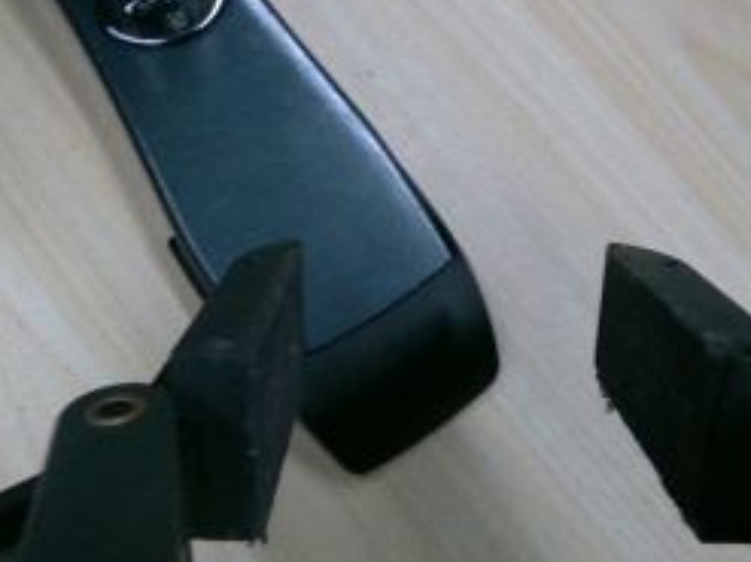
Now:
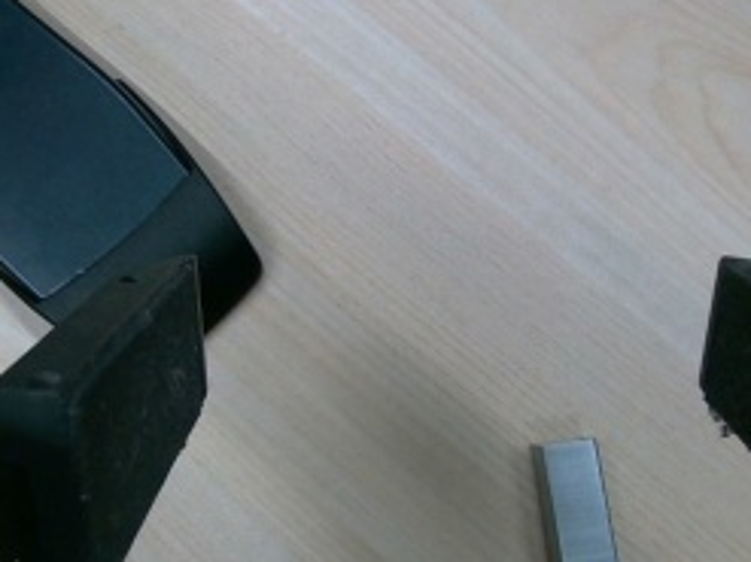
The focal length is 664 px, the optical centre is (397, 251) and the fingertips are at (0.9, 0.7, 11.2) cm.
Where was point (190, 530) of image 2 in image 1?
out of view
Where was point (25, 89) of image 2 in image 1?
[288, 127]
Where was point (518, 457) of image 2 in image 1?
out of view
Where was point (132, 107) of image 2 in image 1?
[397, 172]
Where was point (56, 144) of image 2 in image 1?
[314, 194]
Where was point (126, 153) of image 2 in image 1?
[387, 221]
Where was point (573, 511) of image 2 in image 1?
out of view
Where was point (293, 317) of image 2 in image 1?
[519, 434]
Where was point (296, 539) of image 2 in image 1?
out of view
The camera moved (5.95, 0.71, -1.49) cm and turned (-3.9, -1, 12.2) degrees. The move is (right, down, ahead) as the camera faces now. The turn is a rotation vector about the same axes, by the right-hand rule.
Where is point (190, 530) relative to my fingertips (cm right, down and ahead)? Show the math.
In image 1: out of view, so can't triangulate
Depth by eye ≈ 14.4 cm
Right of the camera = (x - centre x) · depth / focal length = (190 - 397) · 14.4 / 664 = -4.5 cm
Down from the camera = (y - centre y) · depth / focal length = (530 - 251) · 14.4 / 664 = 6.1 cm
From the fingertips = (right, down, depth) - fingertips = (-4.5, 6.1, 14.4) - (0.9, 0.7, 11.2) = (-5.4, 5.4, 3.2) cm
Between the fingers? no
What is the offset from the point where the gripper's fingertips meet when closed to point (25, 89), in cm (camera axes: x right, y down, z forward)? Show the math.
In image 1: (288, 127)
Lens distortion: small
Without the rotation = (288, 127) rotated by (3.9, 1, -12.2) degrees = (270, 105)
Parallax in x = 270 - 25 = 245 px
Pixels from centre = 270 - 397 = -127 px
Depth = (focal length · move right - pixels from centre · move ahead) / parallax = (664 · 5.95 - (-127) · (-1.49)) / 245 = (3950.8 - 189.23) / 245 = 3761.57 / 245 = 15.4 cm
Right of the camera = (x - centre x) · depth / focal length = (25 - 397) · 15.4 / 664 = -8.6 cm
Down from the camera = (y - centre y) · depth / focal length = (89 - 251) · 15.4 / 664 = -3.8 cm
From the fingertips = (right, down, depth) - fingertips = (-8.6, -3.8, 15.4) - (0.9, 0.7, 11.2) = (-9.5, -4.5, 4.2) cm
Between the fingers? no
